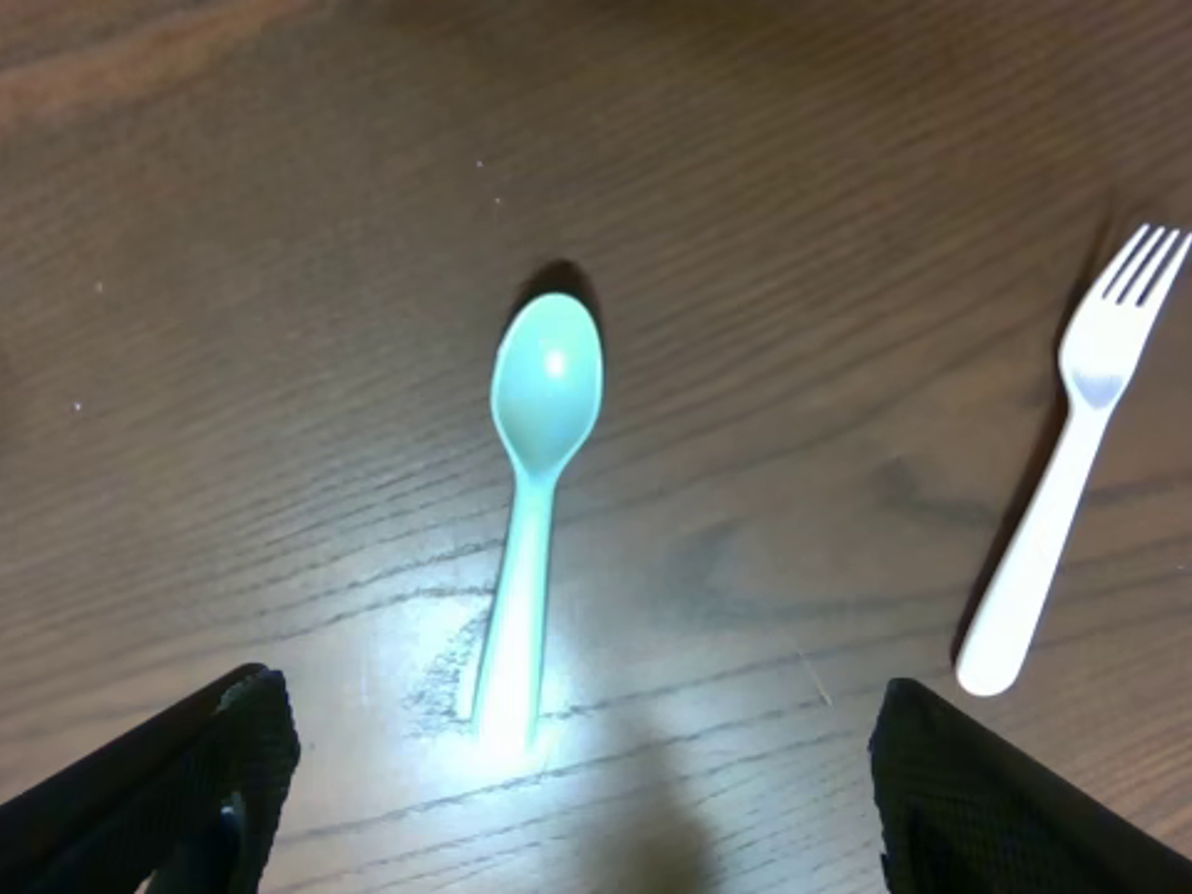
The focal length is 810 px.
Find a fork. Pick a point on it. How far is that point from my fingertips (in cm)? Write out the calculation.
Where the fingertips would meet: at (569, 739), depth ~ 9.5 cm
Fork: at (1116, 314), depth ~ 24.2 cm
Forward = object depth - fingertip depth = 24.2 - 9.5 = 14.7 cm
Right of the fingertips ~ 16.5 cm
Down from the fingertips ~ -7.4 cm
Total distance = sqrt(forward**2 + right**2 + down**2) = sqrt(14.7**2 + 16.5**2 + (-7.4)**2) = 23.3 cm
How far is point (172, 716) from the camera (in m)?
0.082
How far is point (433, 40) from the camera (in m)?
0.223
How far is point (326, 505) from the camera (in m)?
0.257
